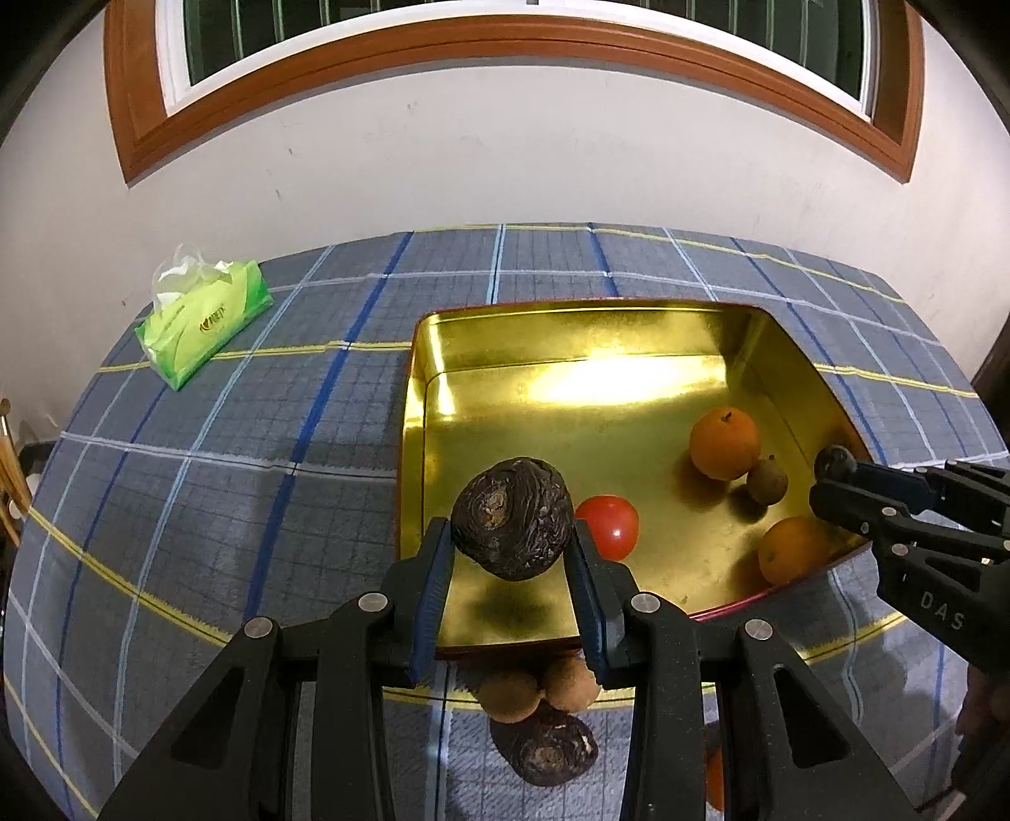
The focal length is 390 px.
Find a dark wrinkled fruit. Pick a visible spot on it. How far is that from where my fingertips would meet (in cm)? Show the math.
Where the fingertips would meet: pixel (507, 528), depth ≈ 13.1 cm
Dark wrinkled fruit: pixel (512, 518), depth ≈ 10.9 cm
Forward = object depth - fingertip depth = 10.9 - 13.1 = -2.2 cm
Right of the fingertips ≈ 0.2 cm
Down from the fingertips ≈ -0.9 cm
Total distance = √(forward² + right² + down²) = √((-2.2)² + 0.2² + (-0.9)²) = 2.4 cm
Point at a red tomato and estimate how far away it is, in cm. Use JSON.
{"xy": [609, 526], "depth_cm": 15.4}
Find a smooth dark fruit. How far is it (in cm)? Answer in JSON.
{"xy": [833, 460], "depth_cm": 13.5}
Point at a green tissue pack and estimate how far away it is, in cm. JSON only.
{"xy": [201, 323], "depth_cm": 25.5}
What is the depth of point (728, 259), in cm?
37.8
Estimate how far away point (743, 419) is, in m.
0.178
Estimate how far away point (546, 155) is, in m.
0.445
